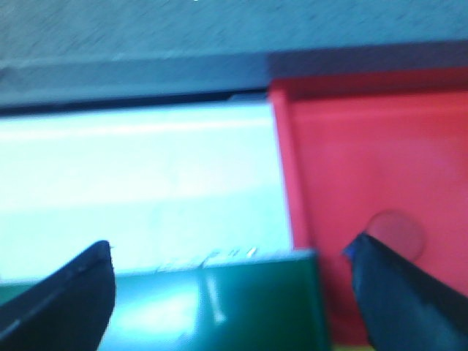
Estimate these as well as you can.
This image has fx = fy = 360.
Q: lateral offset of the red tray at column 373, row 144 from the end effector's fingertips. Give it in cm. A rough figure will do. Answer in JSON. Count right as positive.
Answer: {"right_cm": 13}
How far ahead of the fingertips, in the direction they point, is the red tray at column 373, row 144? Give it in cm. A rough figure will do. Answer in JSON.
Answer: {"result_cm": 24}
